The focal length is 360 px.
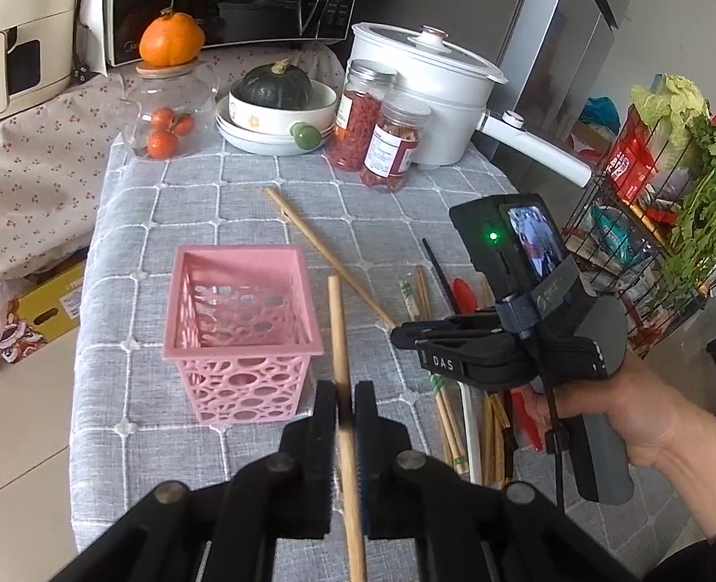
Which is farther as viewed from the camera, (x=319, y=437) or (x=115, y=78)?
(x=115, y=78)

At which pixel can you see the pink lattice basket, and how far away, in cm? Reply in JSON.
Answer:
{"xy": [244, 385], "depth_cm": 18.2}

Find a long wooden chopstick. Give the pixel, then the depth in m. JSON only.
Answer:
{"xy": [338, 332], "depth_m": 0.156}

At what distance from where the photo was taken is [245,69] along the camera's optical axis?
52.1cm

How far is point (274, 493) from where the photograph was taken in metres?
0.065

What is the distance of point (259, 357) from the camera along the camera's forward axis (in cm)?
15.6

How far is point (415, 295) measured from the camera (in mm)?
336

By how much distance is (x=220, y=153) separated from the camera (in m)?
0.415

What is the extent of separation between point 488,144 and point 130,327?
70.0 cm

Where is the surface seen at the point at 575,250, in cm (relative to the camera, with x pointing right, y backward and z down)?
(39.7, -55.8, -7.6)

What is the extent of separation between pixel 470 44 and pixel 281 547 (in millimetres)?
818

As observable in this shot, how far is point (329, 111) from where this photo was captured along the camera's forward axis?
0.410 meters

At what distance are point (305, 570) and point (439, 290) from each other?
275 mm

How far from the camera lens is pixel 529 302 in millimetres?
159

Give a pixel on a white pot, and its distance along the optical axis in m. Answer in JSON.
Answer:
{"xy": [429, 89], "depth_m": 0.394}

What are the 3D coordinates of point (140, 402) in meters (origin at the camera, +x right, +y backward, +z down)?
(-0.154, -0.209, 0.078)

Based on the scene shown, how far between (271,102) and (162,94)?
140 mm

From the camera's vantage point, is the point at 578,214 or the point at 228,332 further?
the point at 578,214

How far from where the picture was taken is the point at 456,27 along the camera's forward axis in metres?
0.566

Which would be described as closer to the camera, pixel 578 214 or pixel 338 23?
pixel 338 23

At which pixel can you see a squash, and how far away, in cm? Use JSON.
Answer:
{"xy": [279, 101], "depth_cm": 39.3}
